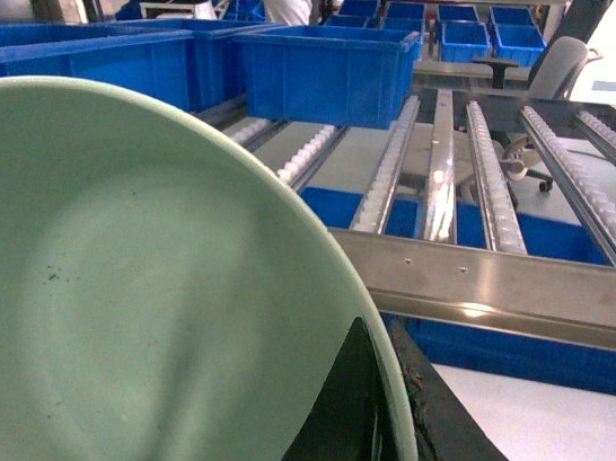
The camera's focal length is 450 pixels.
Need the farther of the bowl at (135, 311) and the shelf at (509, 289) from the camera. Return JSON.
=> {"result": "shelf"}
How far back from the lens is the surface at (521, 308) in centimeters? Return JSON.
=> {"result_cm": 45.5}
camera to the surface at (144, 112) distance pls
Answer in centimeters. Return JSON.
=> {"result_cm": 7.0}
